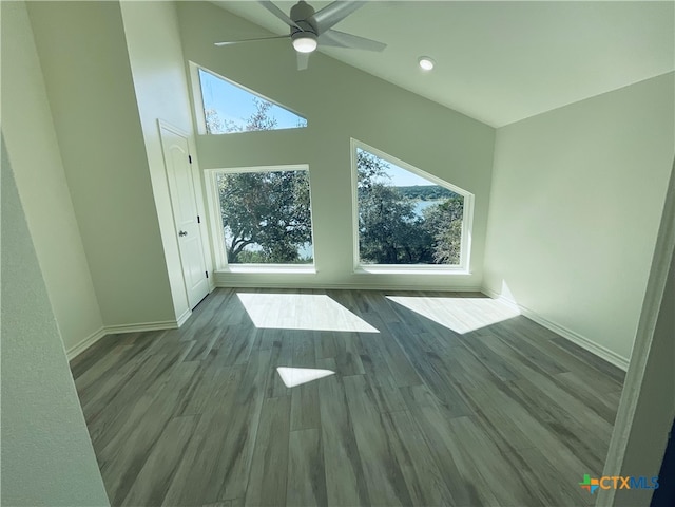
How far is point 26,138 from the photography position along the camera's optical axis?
2.26 meters

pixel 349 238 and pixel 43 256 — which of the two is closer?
pixel 43 256

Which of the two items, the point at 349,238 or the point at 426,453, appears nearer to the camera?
the point at 426,453

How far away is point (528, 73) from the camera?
223 centimetres

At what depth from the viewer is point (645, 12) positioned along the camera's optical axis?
1441 millimetres

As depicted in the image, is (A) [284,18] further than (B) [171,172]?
No

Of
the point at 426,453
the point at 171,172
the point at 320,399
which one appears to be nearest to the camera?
the point at 426,453

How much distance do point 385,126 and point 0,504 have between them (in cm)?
383

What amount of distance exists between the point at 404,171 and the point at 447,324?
6.59 ft

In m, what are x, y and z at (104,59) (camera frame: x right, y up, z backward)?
(-2.05, 1.70, -2.43)

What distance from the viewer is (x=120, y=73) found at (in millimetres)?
2459

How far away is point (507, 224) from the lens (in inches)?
129

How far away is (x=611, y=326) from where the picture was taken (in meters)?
2.24

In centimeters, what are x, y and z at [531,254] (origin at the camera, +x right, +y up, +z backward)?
(207, -1, -296)

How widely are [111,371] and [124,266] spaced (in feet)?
3.40

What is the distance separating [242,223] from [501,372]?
3633 millimetres

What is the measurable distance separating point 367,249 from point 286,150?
176 cm

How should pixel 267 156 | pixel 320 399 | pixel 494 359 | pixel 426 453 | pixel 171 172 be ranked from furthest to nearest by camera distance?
pixel 267 156, pixel 171 172, pixel 494 359, pixel 320 399, pixel 426 453

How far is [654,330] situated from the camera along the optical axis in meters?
0.48

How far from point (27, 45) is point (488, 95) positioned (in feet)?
13.4

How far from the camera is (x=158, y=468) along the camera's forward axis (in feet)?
4.86

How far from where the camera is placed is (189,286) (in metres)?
3.39

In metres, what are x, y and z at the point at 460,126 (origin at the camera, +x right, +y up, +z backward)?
(1.51, 1.56, -3.38)
